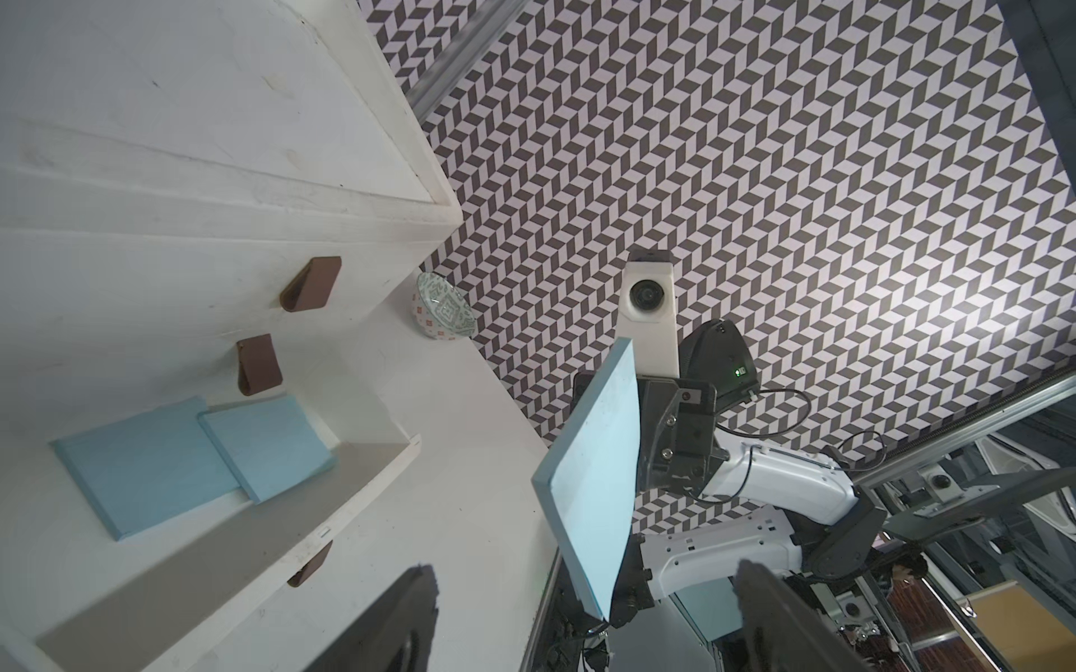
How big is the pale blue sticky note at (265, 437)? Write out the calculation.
Physical size ≈ 7.9 cm
Opposite edges: (244, 405), (296, 484)
Size in pixels = √((296 − 244)² + (484 − 405)²) = 95 px
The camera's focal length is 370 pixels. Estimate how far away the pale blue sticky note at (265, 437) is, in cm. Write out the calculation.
Depth = focal length × physical size ÷ size in pixels = 370 × 7.9 ÷ 95 = 30.8 cm
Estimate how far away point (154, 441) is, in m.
0.272
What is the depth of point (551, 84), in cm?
64.9
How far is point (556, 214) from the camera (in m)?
0.708
